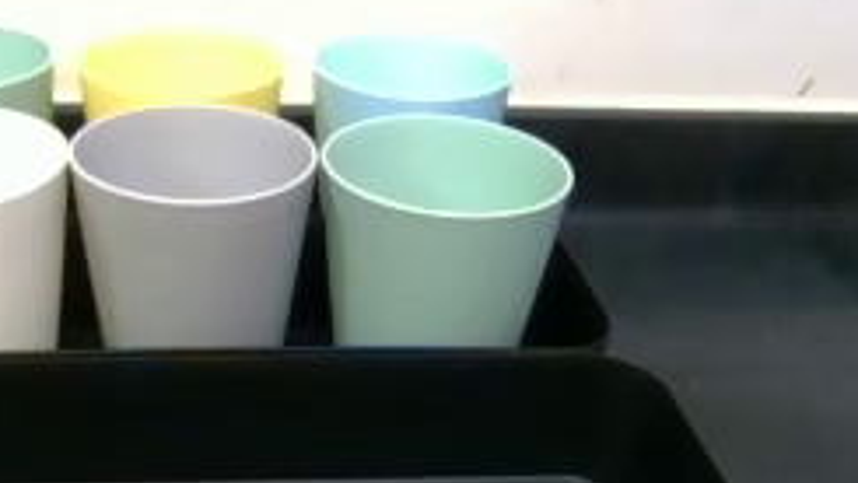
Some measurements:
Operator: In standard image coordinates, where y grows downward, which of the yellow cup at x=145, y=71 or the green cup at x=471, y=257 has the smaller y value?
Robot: The yellow cup.
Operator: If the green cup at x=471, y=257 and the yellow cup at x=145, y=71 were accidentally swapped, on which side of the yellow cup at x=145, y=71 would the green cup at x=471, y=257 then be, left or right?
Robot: Left.
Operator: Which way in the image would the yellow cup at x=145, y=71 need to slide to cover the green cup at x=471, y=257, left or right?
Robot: Right.
